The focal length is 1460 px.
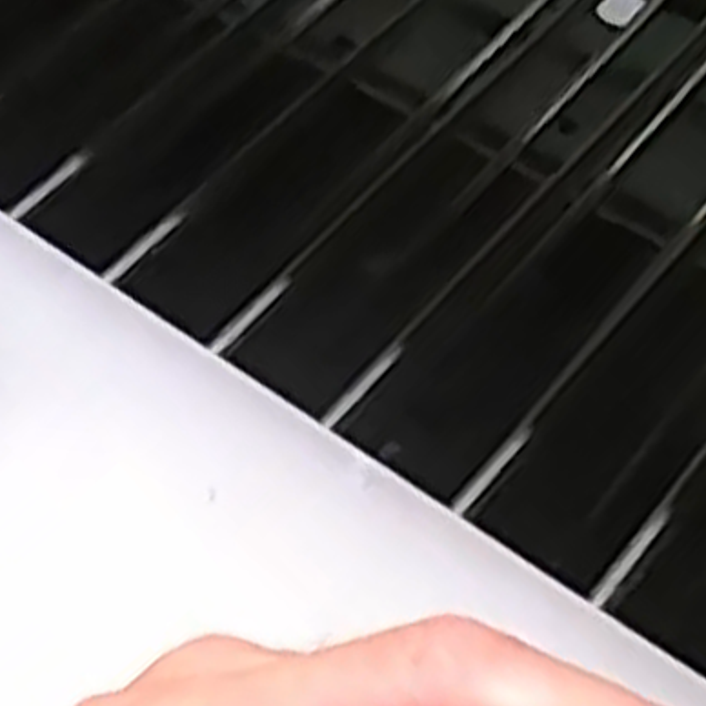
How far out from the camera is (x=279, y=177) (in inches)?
27.03

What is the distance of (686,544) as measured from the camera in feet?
2.590

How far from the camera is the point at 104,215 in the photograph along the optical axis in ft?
2.207

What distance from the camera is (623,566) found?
1.872ft

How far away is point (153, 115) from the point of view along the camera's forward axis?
70.5 centimetres

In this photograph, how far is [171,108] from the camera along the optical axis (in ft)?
2.313

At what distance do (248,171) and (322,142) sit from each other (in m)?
0.040

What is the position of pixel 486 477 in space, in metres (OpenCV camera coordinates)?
(0.053, 0.050, 0.598)

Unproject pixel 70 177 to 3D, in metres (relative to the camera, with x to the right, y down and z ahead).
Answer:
(-0.136, -0.084, 0.691)

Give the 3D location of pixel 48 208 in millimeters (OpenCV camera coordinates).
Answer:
(-143, -68, 677)

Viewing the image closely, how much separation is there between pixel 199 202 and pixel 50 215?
7.0cm

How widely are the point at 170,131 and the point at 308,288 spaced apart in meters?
0.113

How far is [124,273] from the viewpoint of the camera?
655mm

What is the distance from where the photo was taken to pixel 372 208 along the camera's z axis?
2.220 feet

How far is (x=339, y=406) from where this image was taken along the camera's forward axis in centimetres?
61.1
